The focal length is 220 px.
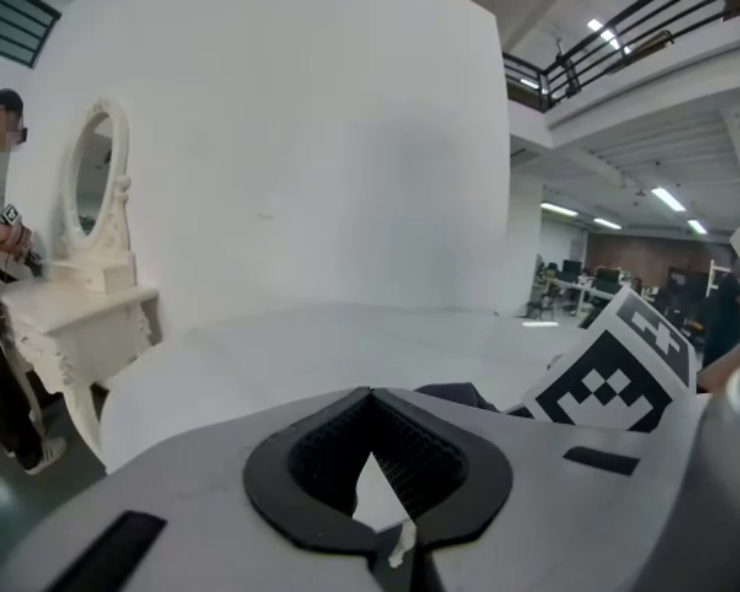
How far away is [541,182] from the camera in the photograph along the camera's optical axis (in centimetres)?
310.8

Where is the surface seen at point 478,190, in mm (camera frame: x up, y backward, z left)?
(325, -605, -341)

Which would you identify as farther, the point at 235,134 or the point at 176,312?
the point at 176,312

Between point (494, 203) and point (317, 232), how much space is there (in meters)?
0.56

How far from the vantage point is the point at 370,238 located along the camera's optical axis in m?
0.62

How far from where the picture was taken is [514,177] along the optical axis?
3.10 m

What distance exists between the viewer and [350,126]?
53.0 cm

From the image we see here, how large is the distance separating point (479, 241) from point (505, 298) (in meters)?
3.72

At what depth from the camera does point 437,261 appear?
0.66 meters

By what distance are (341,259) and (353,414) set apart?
570 mm

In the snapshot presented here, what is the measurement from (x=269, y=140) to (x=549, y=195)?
5027 mm

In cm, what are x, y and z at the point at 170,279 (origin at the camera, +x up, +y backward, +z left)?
(4.8, -60.3, 69.5)

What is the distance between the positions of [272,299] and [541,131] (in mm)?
3236

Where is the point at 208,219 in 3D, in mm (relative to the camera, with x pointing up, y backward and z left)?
(234, -569, 508)

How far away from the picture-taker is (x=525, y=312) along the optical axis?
377.5cm

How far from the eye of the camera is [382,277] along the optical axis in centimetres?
65.9

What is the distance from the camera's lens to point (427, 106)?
1.719ft

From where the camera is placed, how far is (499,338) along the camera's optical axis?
1.709 ft

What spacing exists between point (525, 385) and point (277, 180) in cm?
77.1

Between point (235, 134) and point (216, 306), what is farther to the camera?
point (216, 306)
